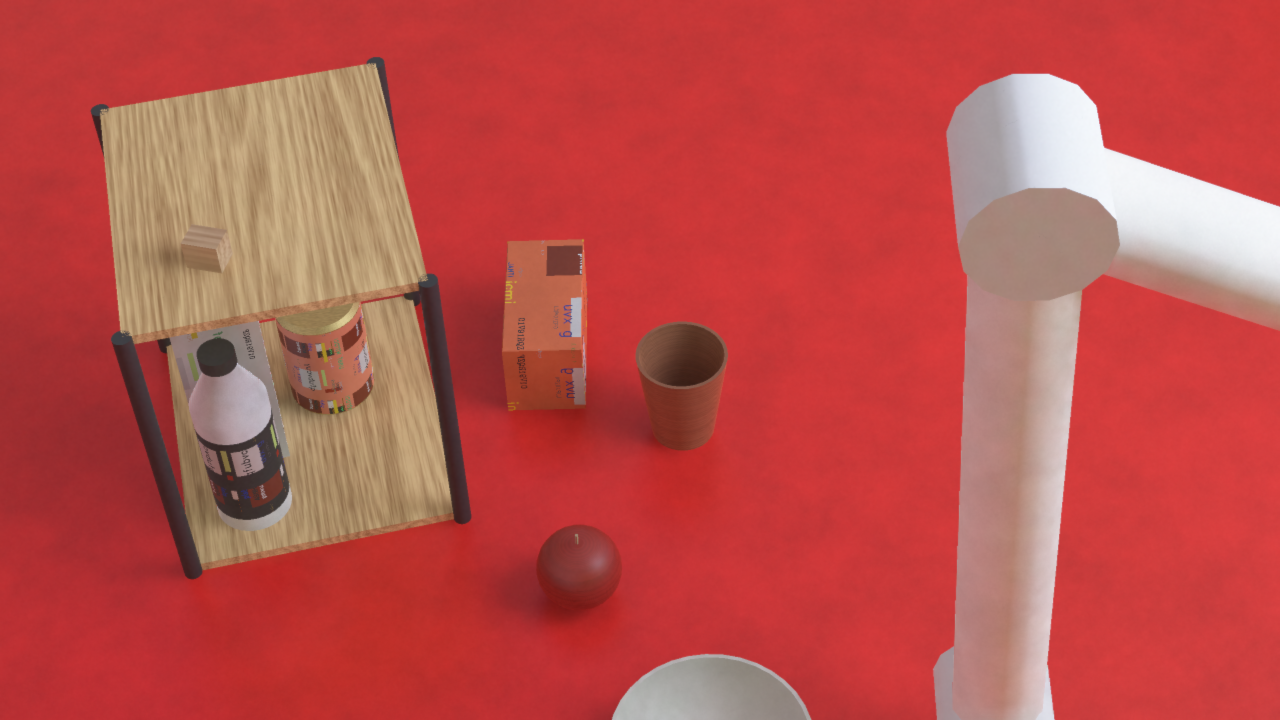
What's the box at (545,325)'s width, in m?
0.07
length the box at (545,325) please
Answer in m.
0.16
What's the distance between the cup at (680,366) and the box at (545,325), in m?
0.12
